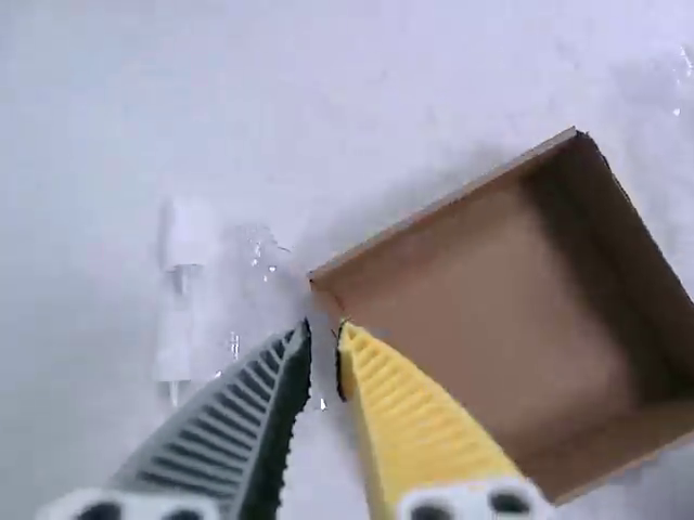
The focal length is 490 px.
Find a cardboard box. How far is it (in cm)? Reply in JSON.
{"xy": [528, 289], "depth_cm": 28.5}
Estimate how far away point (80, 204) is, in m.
0.314
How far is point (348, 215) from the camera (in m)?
0.301
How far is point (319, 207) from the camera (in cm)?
30.3
